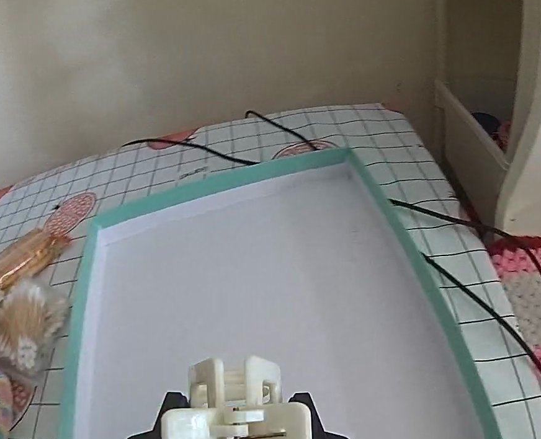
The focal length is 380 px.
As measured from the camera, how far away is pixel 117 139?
0.530 metres

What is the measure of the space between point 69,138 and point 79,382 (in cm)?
43.3

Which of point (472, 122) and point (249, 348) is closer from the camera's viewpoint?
point (249, 348)

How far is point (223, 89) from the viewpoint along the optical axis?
0.494 metres

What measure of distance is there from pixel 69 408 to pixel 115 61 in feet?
1.429

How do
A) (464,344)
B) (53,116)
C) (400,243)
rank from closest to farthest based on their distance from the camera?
(464,344) → (400,243) → (53,116)

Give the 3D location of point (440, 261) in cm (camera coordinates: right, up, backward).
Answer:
(12.1, -2.5, -25.3)

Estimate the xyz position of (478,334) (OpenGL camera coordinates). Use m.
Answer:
(0.132, -0.064, -0.205)

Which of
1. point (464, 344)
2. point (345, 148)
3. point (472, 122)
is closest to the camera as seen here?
point (464, 344)

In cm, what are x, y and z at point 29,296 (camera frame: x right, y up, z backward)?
(-18.9, -5.3, -25.3)

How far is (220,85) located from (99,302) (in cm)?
33.8

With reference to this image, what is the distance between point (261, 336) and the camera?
0.226 metres

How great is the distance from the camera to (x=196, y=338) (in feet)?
0.760

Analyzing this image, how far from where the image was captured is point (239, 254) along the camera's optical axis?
0.280 m

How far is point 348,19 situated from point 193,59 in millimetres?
203

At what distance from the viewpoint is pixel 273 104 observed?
51.0 cm

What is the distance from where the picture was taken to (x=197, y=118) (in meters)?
0.520

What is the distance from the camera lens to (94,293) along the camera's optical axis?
0.267 meters

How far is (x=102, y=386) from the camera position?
214 mm

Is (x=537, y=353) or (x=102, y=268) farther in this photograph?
(x=102, y=268)

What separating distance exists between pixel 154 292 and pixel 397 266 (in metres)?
0.173

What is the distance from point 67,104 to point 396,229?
47.5 cm

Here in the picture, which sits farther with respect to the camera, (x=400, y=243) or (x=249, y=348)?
(x=400, y=243)
